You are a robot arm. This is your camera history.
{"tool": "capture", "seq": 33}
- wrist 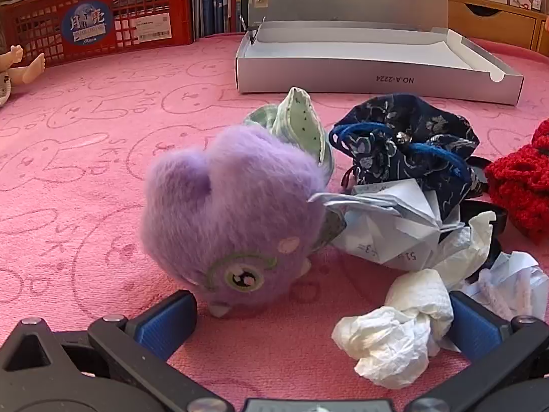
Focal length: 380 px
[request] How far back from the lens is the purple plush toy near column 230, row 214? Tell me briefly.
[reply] I'd estimate 0.130 meters.
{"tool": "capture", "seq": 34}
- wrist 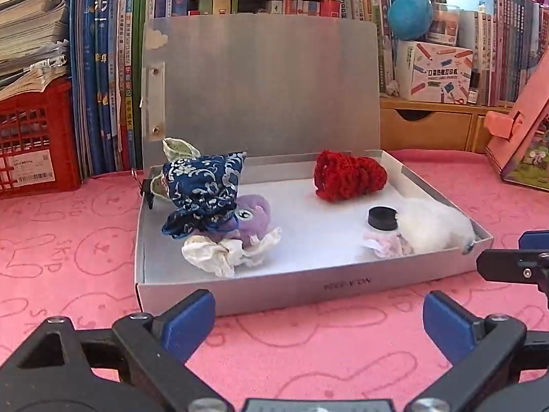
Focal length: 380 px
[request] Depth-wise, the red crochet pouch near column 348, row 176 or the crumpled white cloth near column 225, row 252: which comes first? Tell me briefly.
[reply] It's the crumpled white cloth.
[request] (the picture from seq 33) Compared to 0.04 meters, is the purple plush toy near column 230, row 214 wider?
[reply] Yes
